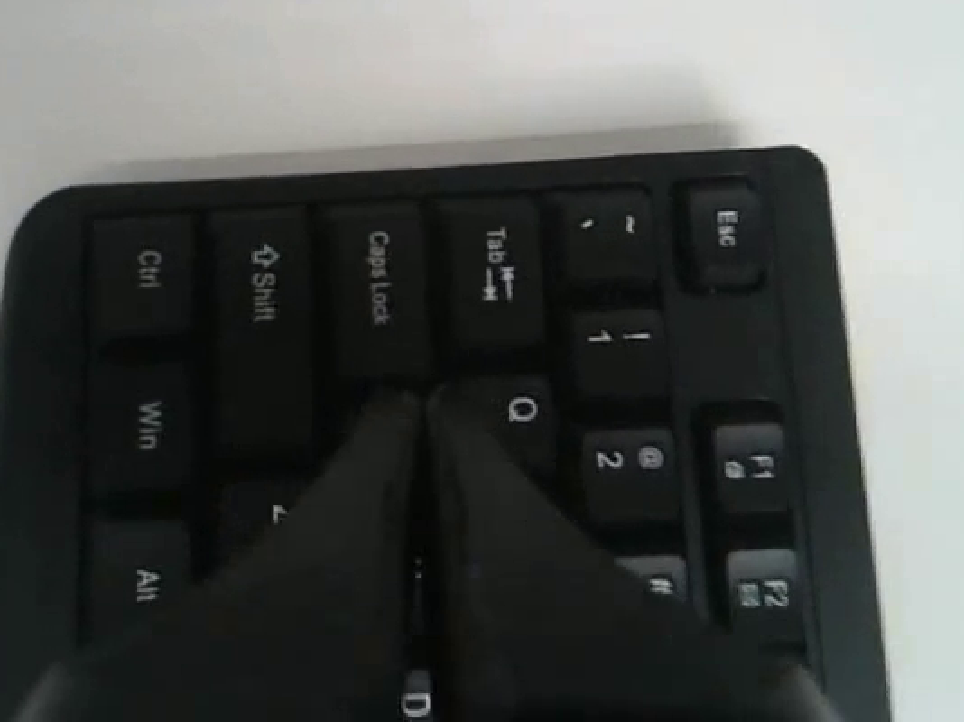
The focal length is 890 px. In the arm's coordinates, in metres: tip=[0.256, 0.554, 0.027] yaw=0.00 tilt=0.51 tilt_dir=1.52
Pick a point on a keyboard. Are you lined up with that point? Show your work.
Keyboard: pixel (197, 329)
Spot straight below the gripper: (408, 476)
Gap right in the picture ≈ -0.035 m
Gap up in the picture ≈ 0.024 m
Picture right, in the arm's axes = (cos(yaw), sin(yaw)) = (cos(0.00), sin(0.00)) = (1.000, 0.000)
Picture up, in the arm's axes = (-sin(yaw), cos(yaw)) = (0.000, 1.000)
Move = gap right × picture right + gap up × picture up = -0.035 × (1.000, 0.000) + 0.024 × (0.000, 1.000) = (-0.035, 0.024) m
New position = tip + move = (0.256, 0.554) + (-0.035, 0.024) = (0.221, 0.578) m
Distance to move = √((-0.035)² + 0.024²) = 0.042 m
Lined up (within 0.02 m)? 0.042 ≥ 0.02, so no
